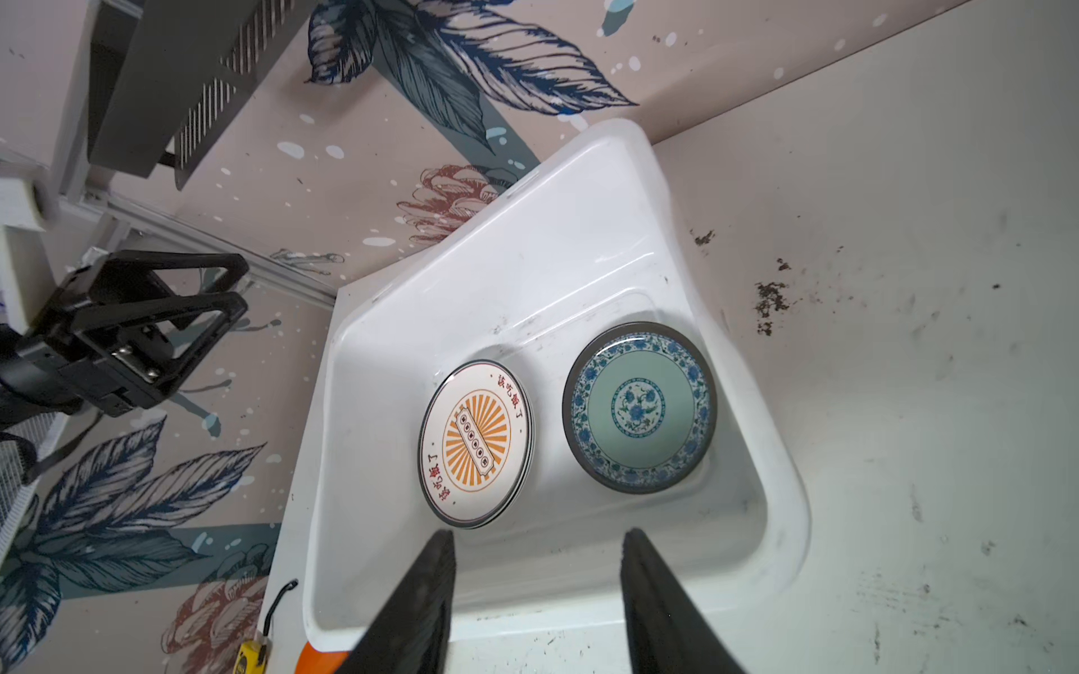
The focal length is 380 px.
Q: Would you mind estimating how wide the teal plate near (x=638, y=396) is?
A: roughly 14.6 centimeters
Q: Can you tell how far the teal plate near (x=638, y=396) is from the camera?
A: roughly 36.8 centimeters
